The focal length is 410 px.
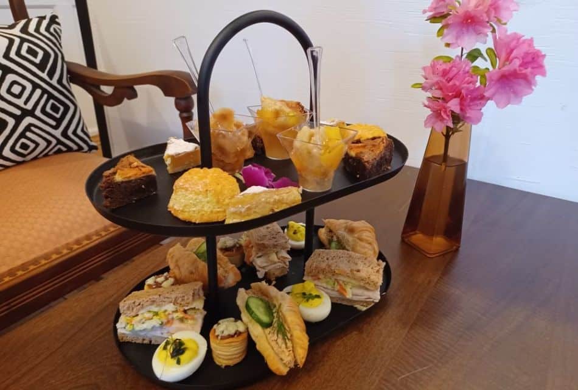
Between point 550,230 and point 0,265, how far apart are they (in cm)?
120

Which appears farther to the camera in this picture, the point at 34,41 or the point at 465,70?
the point at 34,41

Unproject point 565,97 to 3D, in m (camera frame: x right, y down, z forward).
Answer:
(0.67, -0.24, 1.00)

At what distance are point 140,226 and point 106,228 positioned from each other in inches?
24.5

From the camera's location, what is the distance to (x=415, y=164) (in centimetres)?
128

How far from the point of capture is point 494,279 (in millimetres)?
765

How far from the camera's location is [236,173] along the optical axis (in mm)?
683

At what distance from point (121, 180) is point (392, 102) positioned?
0.89 m

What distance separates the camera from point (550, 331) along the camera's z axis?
646 millimetres

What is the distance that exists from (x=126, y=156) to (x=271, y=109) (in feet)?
0.82

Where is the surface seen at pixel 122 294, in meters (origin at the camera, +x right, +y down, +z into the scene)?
(-0.29, 0.17, 0.73)

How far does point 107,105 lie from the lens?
1.50 meters

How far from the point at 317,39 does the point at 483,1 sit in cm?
67

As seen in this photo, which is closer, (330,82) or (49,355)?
(49,355)

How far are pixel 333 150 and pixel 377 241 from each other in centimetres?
35

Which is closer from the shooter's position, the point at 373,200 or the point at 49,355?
the point at 49,355

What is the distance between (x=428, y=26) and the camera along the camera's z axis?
1093mm

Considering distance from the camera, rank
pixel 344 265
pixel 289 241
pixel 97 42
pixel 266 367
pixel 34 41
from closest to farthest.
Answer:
1. pixel 266 367
2. pixel 344 265
3. pixel 289 241
4. pixel 34 41
5. pixel 97 42

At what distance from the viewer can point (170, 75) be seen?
4.22 feet

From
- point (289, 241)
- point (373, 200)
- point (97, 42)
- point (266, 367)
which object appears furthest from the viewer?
point (97, 42)

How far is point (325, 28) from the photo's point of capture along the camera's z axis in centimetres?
126

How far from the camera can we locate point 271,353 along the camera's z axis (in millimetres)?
543

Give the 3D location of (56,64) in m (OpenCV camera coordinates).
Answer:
(-0.75, -0.42, 1.33)
